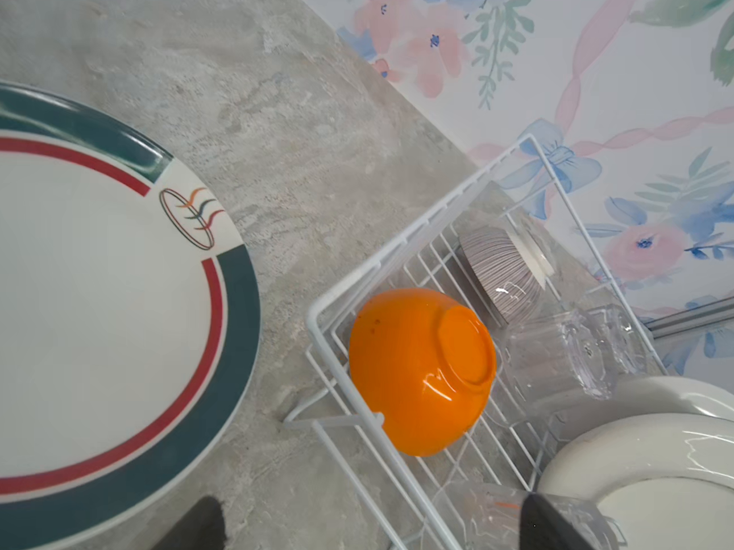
Was the camera aimed too far left to have the dish rack @ 504,451 centred?
yes
Which side should I shove the green-rimmed plate @ 49,295 from, left or right, so it slides out of the frame across the closer side edge?
right
To drag the green-rimmed plate @ 49,295 toward the centre of the photo, which way should it be pulled, right or left?
right
